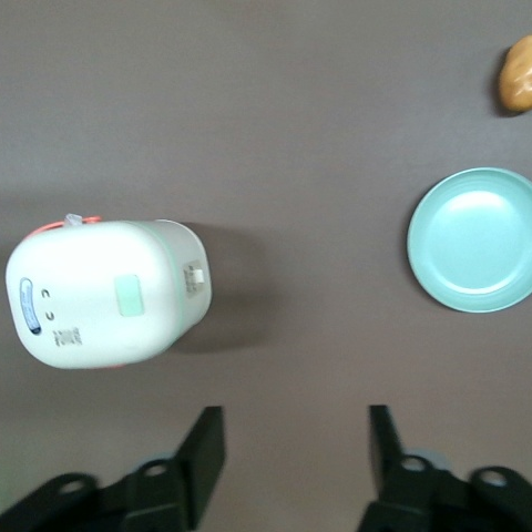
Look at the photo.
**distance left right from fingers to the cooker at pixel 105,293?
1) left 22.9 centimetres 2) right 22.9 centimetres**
1

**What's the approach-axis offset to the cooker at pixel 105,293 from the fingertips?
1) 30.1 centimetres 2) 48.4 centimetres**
1

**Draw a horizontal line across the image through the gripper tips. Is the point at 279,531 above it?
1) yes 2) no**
2

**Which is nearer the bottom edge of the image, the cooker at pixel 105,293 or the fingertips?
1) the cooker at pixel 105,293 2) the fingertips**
2

